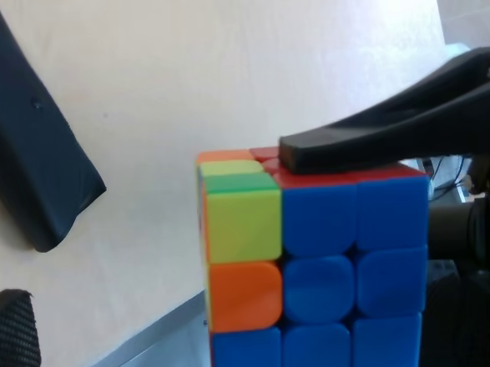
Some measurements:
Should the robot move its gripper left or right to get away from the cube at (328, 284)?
Left.
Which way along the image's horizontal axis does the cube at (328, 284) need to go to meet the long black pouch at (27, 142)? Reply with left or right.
Left.
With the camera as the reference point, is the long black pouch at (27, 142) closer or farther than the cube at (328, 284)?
Farther.
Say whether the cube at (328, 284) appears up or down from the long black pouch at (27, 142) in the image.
Down.
